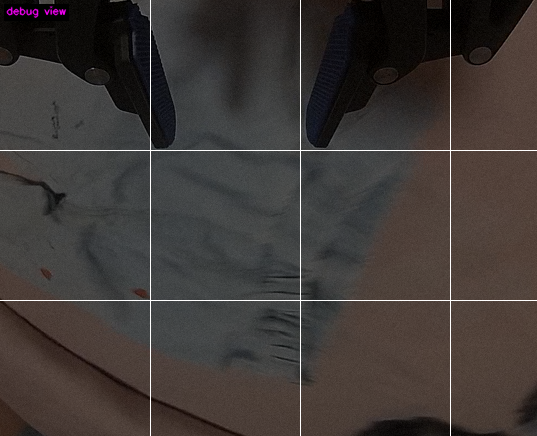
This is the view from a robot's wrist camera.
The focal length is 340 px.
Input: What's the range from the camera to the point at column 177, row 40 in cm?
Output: 16.7 cm.
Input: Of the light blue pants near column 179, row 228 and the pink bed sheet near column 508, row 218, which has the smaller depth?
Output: The pink bed sheet.
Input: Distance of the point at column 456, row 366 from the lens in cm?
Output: 23.2 cm.
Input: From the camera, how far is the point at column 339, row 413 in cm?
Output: 31.6 cm.
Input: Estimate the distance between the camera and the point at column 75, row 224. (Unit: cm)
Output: 27.8 cm.
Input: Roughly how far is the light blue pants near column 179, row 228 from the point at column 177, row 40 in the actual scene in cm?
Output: 13.2 cm.
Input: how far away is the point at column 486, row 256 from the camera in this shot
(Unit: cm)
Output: 17.8 cm.
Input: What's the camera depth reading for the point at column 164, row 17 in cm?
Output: 16.2 cm.
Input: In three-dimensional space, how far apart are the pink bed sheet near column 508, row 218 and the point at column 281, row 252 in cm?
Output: 14.7 cm.
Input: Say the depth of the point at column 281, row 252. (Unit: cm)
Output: 22.4 cm.
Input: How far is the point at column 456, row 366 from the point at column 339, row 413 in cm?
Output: 14.5 cm.
